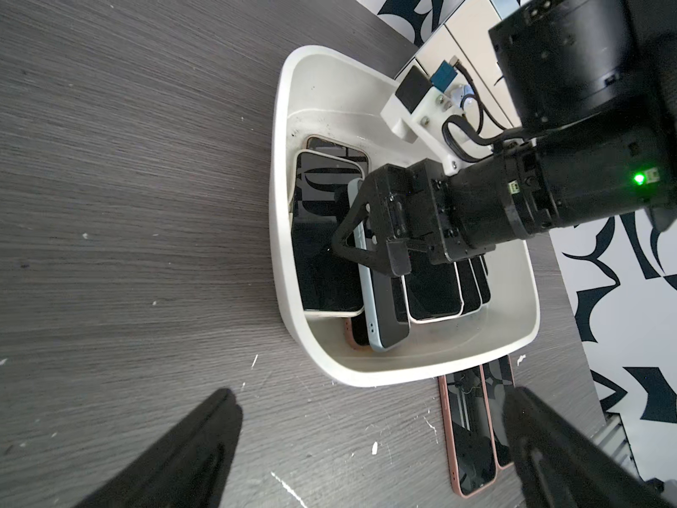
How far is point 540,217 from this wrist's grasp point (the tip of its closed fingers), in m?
0.138

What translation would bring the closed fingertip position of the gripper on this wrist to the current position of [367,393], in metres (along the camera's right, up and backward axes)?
(0.020, -0.078, -0.179)

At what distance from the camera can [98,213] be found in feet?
0.683

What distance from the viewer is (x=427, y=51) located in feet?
1.305

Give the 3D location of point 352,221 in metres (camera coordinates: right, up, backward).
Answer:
(0.012, 0.023, -0.210)

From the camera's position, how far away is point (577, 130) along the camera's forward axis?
12.9 centimetres

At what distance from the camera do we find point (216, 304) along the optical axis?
230mm

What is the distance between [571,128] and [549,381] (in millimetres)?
485

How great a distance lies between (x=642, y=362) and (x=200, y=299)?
0.827 m

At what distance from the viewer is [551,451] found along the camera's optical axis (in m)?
0.072

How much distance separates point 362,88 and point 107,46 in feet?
0.714

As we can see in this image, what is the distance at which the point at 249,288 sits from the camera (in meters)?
0.246

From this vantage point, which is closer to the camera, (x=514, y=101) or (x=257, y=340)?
(x=514, y=101)

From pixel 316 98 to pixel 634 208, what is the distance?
0.275 metres

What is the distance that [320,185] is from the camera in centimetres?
28.5

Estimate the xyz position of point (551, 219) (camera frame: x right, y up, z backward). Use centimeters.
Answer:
(12.3, 1.8, -15.1)

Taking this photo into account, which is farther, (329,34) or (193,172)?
(329,34)

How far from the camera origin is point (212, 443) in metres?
0.090

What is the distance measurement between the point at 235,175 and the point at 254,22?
0.190 m

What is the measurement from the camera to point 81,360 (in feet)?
0.610

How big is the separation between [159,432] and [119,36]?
0.285m

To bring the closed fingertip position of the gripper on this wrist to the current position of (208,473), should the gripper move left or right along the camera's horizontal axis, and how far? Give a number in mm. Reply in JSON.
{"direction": "left", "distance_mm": 47}

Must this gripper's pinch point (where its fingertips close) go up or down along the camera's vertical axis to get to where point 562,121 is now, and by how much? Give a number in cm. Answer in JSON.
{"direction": "up", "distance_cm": 10.9}

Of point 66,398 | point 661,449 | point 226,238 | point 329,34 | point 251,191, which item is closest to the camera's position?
point 66,398

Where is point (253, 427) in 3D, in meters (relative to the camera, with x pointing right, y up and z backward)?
(-0.061, -0.120, -0.222)

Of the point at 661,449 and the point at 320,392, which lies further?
the point at 661,449

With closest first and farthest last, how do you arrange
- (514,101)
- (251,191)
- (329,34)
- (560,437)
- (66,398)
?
(560,437) < (514,101) < (66,398) < (251,191) < (329,34)
